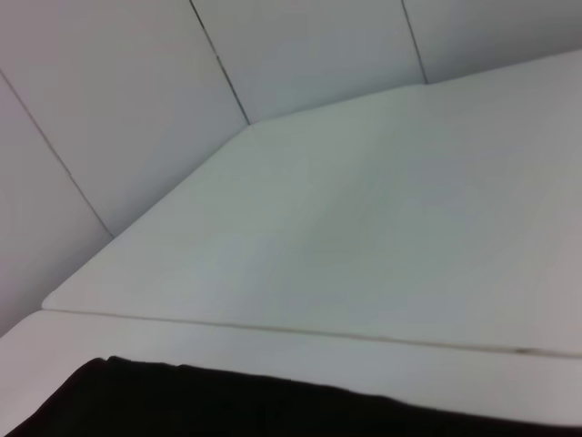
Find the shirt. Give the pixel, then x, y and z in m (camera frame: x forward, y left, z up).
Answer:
[228,404], at (0.451, 0.055, -0.150)

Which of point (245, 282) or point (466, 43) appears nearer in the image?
point (245, 282)

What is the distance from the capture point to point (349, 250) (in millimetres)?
583

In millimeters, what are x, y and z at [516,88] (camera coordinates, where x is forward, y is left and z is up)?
(759, -300, 179)

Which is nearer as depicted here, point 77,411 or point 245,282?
point 77,411

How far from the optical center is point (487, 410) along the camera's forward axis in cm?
35.2

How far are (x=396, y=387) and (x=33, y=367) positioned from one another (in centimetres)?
47.0

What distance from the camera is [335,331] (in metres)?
0.479

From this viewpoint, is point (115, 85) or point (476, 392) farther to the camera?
point (115, 85)

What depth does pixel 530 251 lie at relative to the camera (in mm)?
464

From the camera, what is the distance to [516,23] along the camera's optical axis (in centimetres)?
81.1

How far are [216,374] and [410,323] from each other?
177 mm

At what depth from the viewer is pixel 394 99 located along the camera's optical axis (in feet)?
3.026

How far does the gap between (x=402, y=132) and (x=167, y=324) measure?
424 millimetres

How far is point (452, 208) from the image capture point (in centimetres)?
57.1

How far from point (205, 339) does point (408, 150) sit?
1.210ft

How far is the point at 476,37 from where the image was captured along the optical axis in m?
0.849

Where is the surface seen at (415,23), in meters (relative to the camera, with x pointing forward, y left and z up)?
(0.877, -0.187, 0.311)
